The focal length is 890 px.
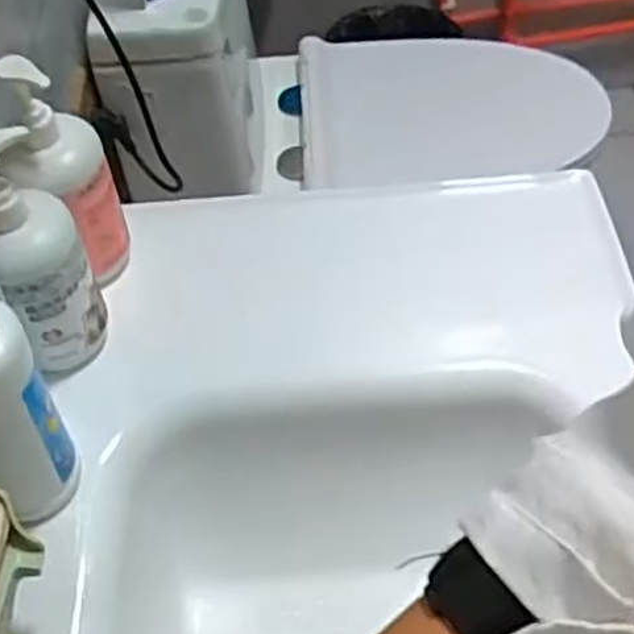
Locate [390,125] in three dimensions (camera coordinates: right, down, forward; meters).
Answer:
(0.110, -0.285, 1.330)

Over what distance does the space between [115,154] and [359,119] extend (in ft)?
1.354

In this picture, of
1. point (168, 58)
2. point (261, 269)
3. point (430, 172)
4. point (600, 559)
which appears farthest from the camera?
point (430, 172)

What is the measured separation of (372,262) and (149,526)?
30.5cm

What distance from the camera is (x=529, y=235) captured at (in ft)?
2.593

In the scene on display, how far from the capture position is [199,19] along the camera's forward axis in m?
1.000

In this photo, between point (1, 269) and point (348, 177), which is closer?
point (1, 269)

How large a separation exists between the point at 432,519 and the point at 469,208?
0.876 feet

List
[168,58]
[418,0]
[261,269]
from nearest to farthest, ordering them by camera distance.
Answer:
1. [261,269]
2. [168,58]
3. [418,0]

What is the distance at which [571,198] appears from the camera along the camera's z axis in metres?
0.756

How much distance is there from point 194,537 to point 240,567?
0.040m

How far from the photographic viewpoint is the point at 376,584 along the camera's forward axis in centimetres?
64.5

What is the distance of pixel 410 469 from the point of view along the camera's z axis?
25.18 inches

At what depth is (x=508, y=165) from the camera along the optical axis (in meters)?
1.308

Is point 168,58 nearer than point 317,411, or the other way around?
point 317,411

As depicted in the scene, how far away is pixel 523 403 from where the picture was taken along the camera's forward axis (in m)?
0.625

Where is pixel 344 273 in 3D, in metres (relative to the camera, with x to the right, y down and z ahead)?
(0.025, -0.040, 0.811)

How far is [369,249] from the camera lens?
0.792 metres

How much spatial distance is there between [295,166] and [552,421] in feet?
2.576

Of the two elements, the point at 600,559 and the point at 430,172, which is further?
the point at 430,172

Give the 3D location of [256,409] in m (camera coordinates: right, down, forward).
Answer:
(-0.043, 0.065, 0.635)

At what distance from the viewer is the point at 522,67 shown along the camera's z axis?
1323 millimetres

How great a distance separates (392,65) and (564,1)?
1.823 ft
